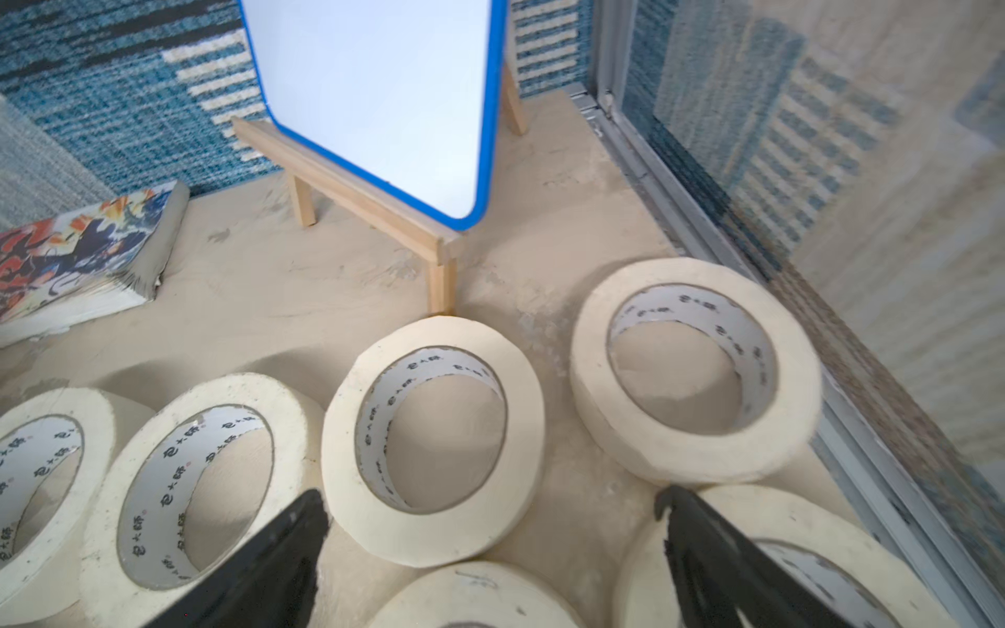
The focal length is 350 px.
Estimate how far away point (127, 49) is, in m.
0.311
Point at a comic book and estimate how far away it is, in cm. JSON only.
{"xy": [81, 262], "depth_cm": 31.6}
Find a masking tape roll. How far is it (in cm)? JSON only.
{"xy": [445, 345], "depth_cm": 20.3}
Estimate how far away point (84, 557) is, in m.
0.171
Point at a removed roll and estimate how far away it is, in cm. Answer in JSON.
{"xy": [137, 572], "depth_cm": 16.8}
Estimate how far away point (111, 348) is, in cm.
28.5
